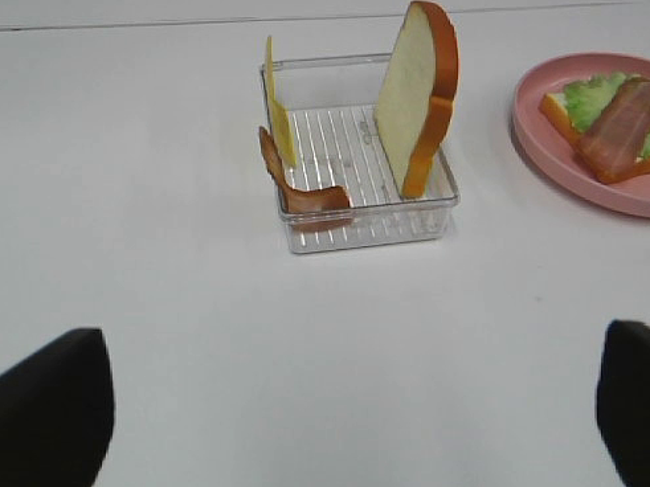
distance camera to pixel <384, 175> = 55.4cm
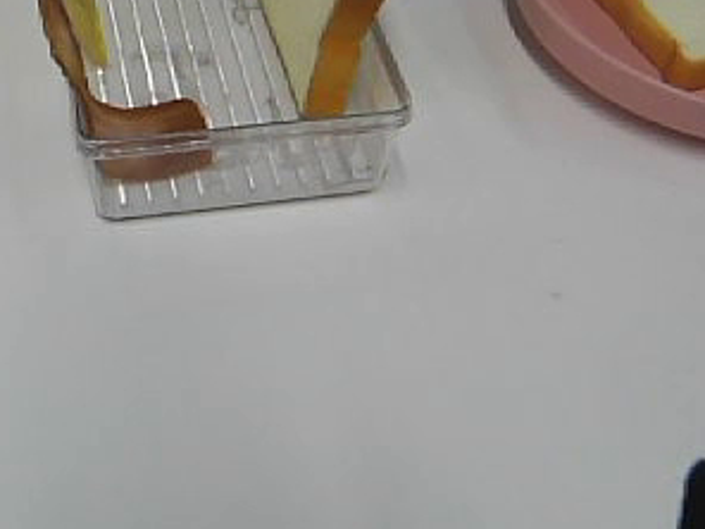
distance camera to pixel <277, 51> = 55.2cm
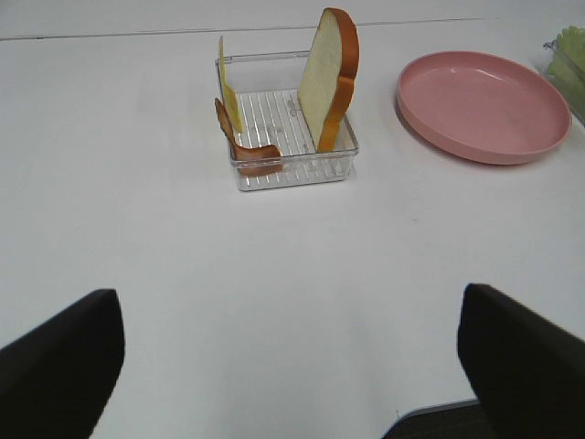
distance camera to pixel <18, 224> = 43.9cm
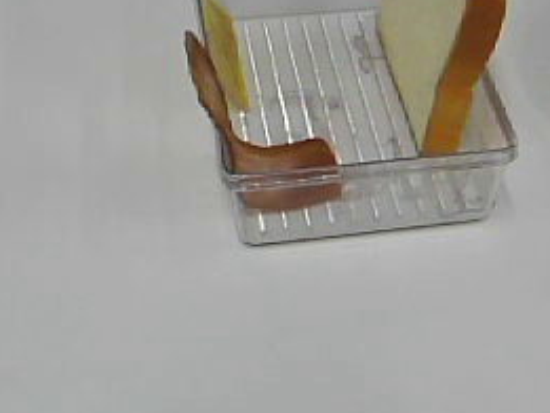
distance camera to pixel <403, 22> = 54.5cm
